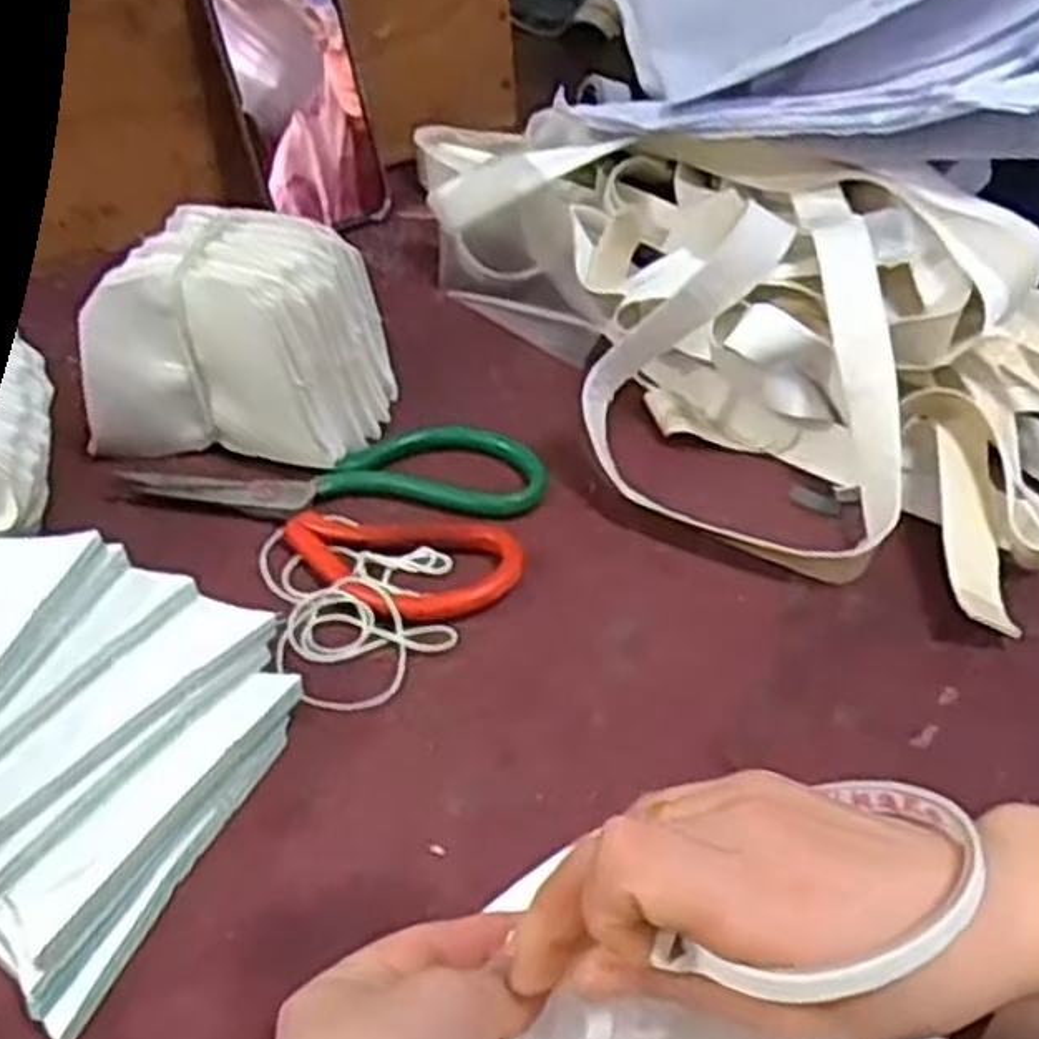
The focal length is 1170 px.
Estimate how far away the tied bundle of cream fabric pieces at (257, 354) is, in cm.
52.6
